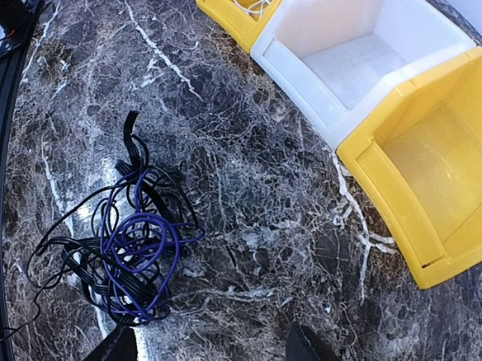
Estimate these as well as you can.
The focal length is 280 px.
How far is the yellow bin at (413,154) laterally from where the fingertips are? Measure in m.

right: 0.177 metres

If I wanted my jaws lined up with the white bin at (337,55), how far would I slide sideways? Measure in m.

right: 0.133 metres

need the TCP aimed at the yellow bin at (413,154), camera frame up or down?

up

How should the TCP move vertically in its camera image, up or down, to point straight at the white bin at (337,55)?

up

